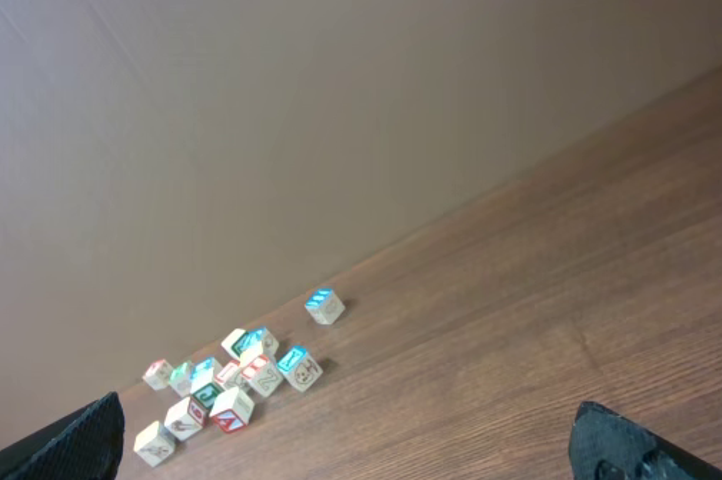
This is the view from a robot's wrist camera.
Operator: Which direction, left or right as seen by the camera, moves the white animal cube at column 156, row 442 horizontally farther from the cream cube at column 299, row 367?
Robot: left
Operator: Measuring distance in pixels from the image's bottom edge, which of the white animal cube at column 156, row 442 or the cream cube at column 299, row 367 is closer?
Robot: the white animal cube
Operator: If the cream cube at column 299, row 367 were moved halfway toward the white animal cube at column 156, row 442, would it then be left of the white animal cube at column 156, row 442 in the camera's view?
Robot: no
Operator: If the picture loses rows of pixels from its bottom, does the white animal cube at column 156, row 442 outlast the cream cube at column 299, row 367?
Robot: no
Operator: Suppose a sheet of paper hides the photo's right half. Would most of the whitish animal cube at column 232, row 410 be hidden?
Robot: no
